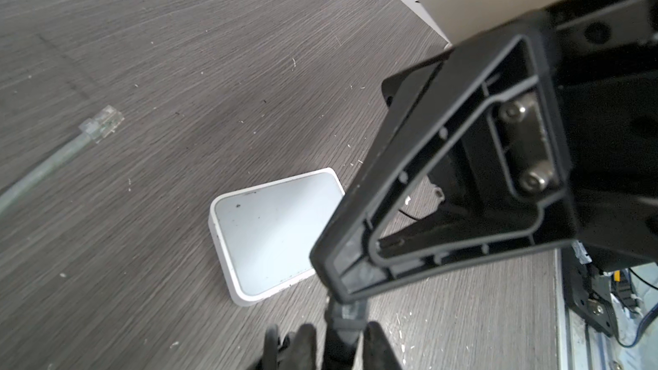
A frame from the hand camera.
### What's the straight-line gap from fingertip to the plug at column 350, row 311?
22 mm, roughly.

